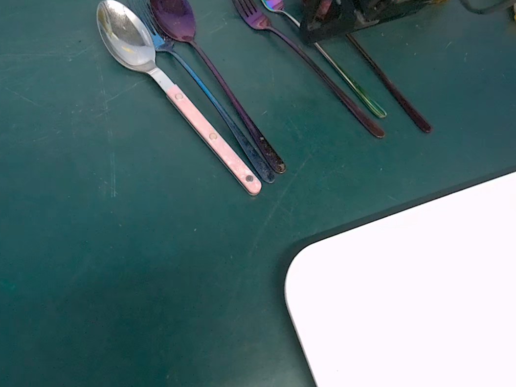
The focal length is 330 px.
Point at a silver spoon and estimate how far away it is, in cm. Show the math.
Location: (124, 34)
Edges: (99, 4), (248, 192)
Span in the image = sqrt((248 - 99)^2 + (192 - 4)^2) = 240 px
True span ≈ 20.0 cm
Distance = focal length * true span / span in the image = 330 * 20.0 / 240 = 27.5 cm
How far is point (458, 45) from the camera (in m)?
0.362
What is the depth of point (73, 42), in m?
0.299
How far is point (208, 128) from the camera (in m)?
0.274
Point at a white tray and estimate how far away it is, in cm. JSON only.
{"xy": [489, 301], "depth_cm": 25.8}
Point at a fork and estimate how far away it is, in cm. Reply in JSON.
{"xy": [258, 21], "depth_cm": 33.2}
